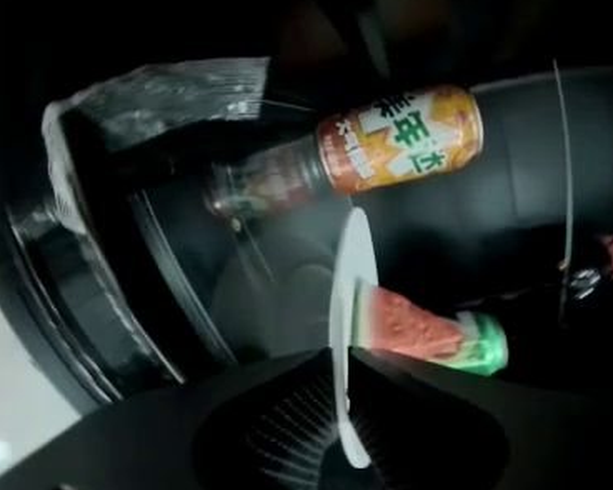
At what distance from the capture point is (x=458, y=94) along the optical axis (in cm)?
12.7

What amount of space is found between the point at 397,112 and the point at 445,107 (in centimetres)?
3.2

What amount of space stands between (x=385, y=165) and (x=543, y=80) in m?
0.22

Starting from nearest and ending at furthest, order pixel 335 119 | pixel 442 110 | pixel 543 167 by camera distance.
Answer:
pixel 442 110, pixel 335 119, pixel 543 167

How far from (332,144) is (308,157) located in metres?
0.02

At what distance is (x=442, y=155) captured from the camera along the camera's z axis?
147 mm

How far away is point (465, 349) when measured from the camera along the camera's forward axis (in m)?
0.18

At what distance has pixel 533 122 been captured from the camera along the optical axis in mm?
184

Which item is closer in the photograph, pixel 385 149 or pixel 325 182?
pixel 385 149

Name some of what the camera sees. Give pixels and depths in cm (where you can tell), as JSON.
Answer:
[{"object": "plate", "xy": [355, 252]}, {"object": "orange label", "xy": [395, 140], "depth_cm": 15.0}, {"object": "watermelon slice", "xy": [427, 337], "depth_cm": 14.5}]

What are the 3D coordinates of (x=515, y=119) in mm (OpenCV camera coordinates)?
(218, -133, 191)

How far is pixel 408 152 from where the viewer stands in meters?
0.15

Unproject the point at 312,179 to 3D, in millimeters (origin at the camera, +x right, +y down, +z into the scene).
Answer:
(4, -50, 187)

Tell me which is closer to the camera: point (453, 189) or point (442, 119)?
point (442, 119)

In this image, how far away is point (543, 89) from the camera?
0.535 feet

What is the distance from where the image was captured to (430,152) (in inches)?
5.81

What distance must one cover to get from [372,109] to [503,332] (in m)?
0.22

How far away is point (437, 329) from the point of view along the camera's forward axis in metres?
0.15
